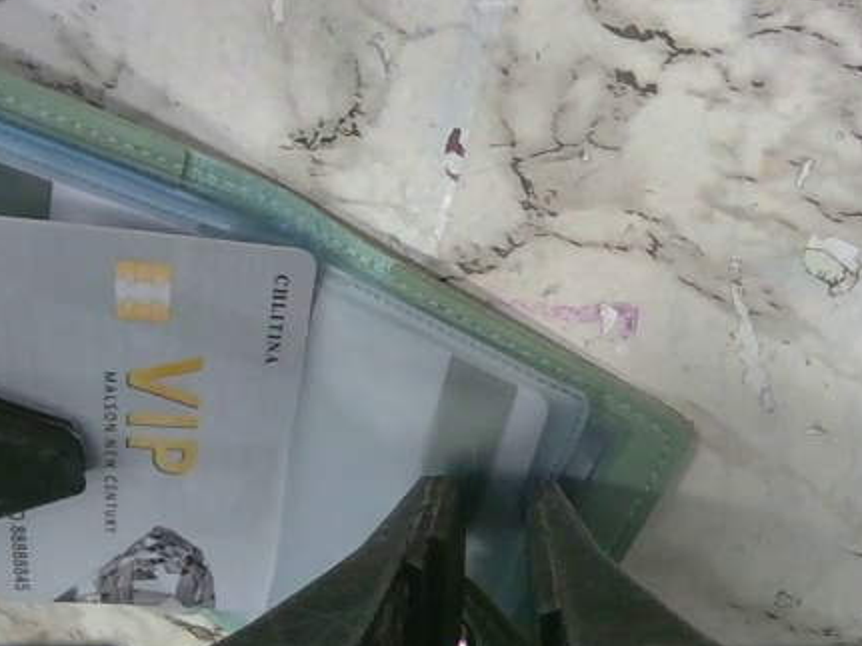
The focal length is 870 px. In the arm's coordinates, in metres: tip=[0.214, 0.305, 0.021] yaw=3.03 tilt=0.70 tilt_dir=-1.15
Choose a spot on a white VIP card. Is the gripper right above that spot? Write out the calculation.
White VIP card: at (133, 329)
Going straight down, the gripper lands at: (496, 495)
Offset right in the image: about -0.057 m
Offset up in the image: about 0.030 m
Image right, in the arm's axes = (cos(yaw), sin(yaw)) = (cos(3.03), sin(3.03)) = (-0.994, 0.111)
Image up, in the arm's axes = (-sin(yaw), cos(yaw)) = (-0.111, -0.994)
Move = offset right * image right + offset up * image up = -0.057 * (-0.994, 0.111) + 0.030 * (-0.111, -0.994) = (0.053, -0.036) m
Goal = tip + move = (0.214, 0.305) + (0.053, -0.036) = (0.267, 0.269) m
Distance to move = sqrt(0.053^2 + (-0.036)^2) = 0.064 m
Lined up (within 0.02 m)? 0.064 >= 0.02, so no
